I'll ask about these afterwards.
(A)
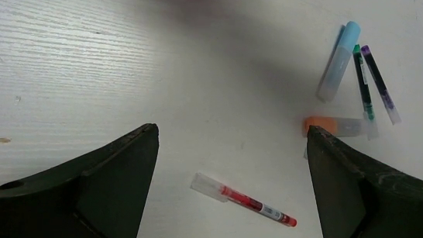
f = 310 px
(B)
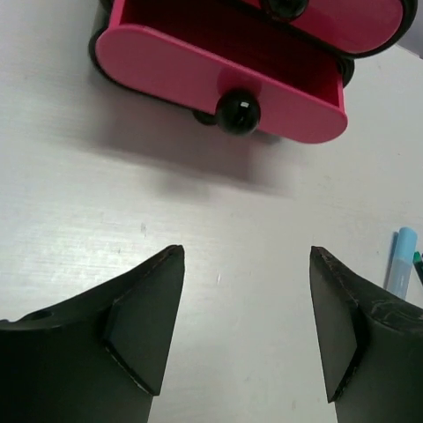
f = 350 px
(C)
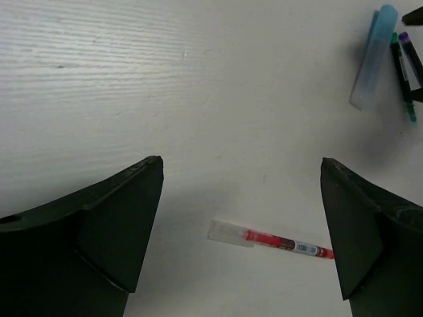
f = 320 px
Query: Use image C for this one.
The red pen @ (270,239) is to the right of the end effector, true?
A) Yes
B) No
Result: A)
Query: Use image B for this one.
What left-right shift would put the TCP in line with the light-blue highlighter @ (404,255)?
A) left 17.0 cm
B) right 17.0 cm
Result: B)
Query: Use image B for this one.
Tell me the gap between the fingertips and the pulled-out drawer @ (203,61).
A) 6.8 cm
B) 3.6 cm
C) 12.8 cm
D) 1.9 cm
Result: C)
